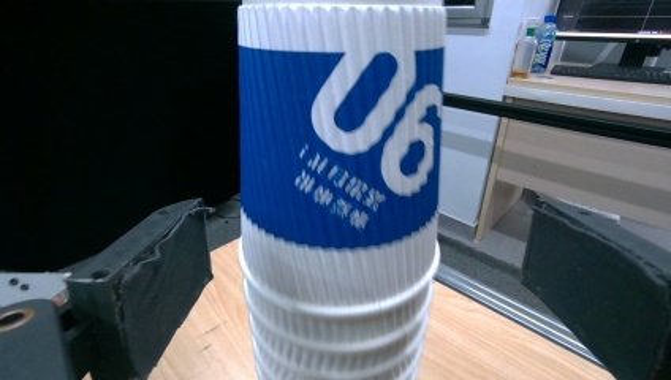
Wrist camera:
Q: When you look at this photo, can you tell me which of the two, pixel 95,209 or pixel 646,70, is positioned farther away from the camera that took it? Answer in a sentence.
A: As for pixel 95,209 and pixel 646,70, the farther away is pixel 646,70.
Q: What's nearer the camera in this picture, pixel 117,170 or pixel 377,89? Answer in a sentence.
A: Comparing pixel 117,170 with pixel 377,89, the nearer to the camera is pixel 377,89.
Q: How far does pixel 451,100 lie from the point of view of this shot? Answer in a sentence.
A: The camera's distance to pixel 451,100 comes out to 108.7 centimetres.
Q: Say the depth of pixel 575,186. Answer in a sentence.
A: The camera sees pixel 575,186 at a depth of 127.8 centimetres.
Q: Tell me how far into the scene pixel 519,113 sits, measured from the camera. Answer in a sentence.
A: Pixel 519,113 sits 100.0 centimetres from the camera.
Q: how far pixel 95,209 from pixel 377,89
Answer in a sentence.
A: distance from pixel 95,209 to pixel 377,89 is roughly 135.5 centimetres
